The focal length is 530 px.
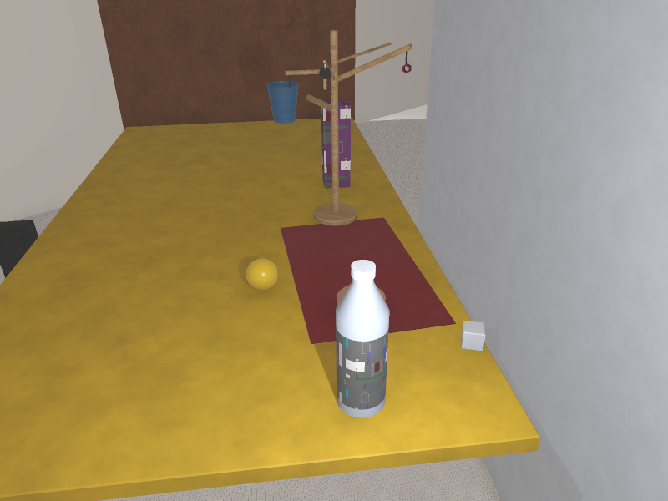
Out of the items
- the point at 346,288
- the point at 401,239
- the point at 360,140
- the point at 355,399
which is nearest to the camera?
the point at 355,399

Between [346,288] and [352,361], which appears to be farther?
[346,288]

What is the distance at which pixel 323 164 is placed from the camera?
4.666ft

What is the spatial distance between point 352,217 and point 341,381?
0.592 m

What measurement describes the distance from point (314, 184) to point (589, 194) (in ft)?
2.296

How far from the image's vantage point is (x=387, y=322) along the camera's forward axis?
66.1 centimetres

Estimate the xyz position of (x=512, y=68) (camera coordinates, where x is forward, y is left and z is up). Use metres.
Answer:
(1.354, -0.459, 0.470)

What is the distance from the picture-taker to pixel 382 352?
67.1 centimetres

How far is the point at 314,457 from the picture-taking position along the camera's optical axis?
0.657 m

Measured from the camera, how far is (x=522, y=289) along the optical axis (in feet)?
4.542

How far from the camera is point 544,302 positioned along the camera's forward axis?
127.4cm

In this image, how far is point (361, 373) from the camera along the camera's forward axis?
2.214 ft

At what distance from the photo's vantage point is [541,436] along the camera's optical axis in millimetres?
1335

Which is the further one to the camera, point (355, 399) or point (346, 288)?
point (346, 288)

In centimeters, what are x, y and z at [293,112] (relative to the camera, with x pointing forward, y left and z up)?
(114.1, 8.8, 30.0)

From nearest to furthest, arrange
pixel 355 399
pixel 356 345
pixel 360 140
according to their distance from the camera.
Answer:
1. pixel 356 345
2. pixel 355 399
3. pixel 360 140

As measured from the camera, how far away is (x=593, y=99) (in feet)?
3.360

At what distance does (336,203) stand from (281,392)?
1.916 ft

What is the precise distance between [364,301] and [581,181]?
68.0 cm

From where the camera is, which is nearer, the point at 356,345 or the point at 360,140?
the point at 356,345

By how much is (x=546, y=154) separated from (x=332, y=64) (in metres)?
0.533

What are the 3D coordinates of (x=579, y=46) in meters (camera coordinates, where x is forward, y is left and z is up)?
(1.058, -0.493, 0.411)

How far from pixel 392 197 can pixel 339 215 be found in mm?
196
